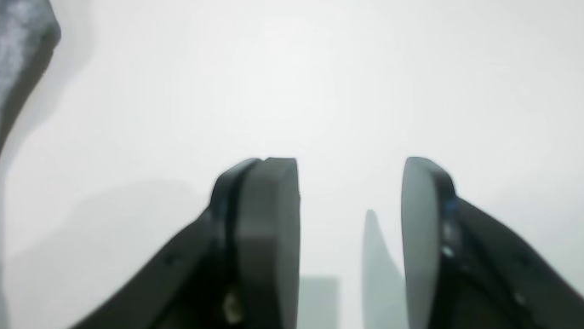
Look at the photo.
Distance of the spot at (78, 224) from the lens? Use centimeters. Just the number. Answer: 17.1
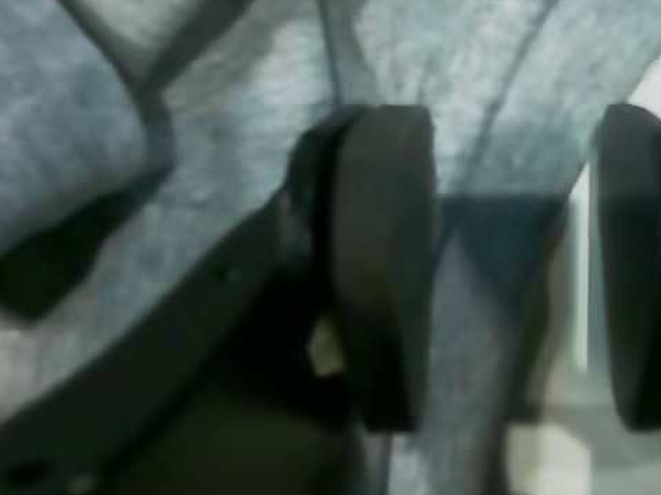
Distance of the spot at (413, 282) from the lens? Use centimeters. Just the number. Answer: 9.3
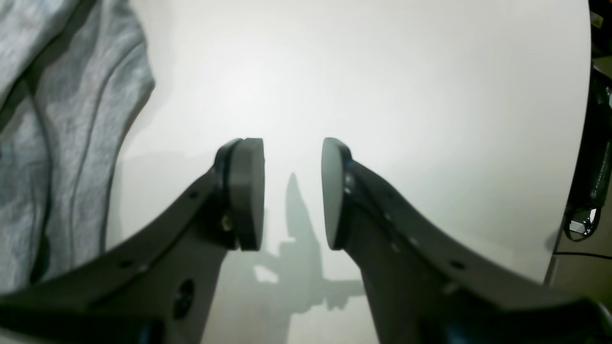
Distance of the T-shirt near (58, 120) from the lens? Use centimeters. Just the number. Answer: 15.1
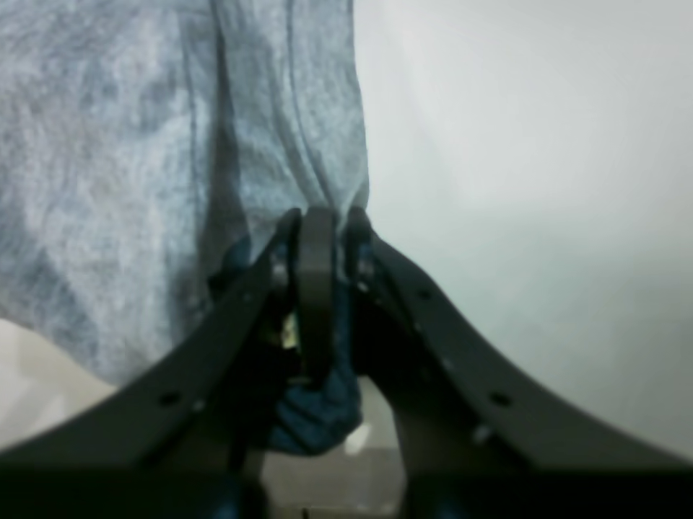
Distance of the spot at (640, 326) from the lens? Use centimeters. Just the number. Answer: 11.8
